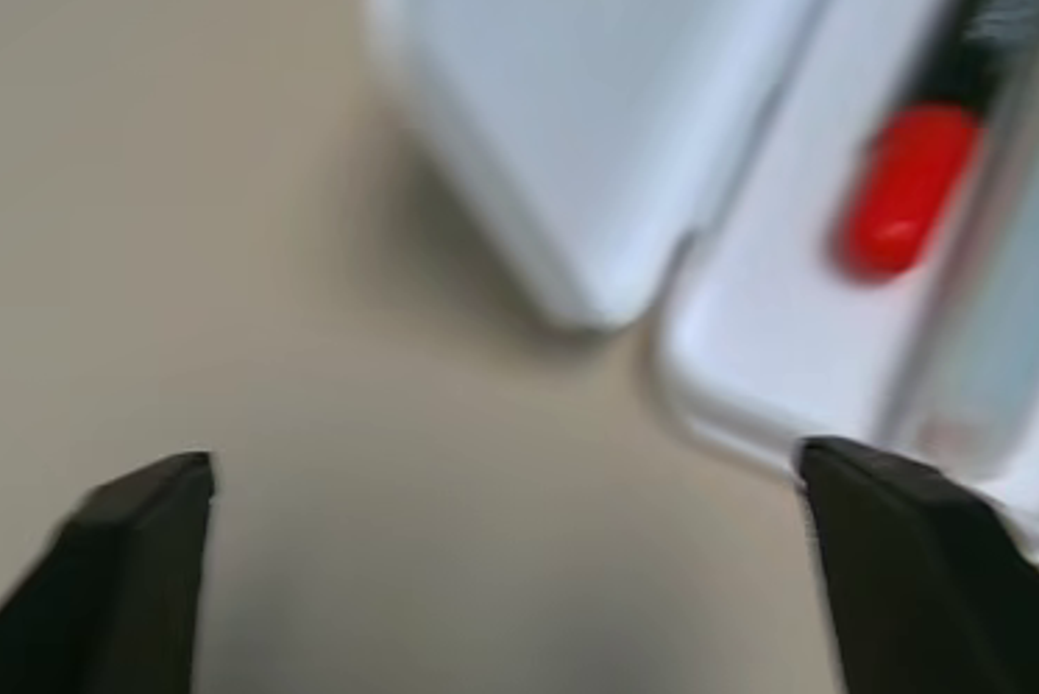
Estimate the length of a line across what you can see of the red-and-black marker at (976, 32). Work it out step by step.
True size: about 1.7 cm
Edge pixels: (945, 17), (1025, 56)
Size in the image = sqrt((1025 - 945)^2 + (56 - 17)^2) = 89 px
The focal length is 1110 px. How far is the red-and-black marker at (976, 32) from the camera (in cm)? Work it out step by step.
Distance = focal length * true size / size in the image = 1110 * 1.7 / 89 = 21.2 cm
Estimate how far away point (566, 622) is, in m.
0.195
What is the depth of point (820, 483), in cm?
11.8
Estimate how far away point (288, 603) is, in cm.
20.1
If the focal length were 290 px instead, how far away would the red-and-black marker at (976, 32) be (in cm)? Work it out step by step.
Distance = focal length * true size / size in the image = 290 * 1.7 / 89 = 5.5 cm
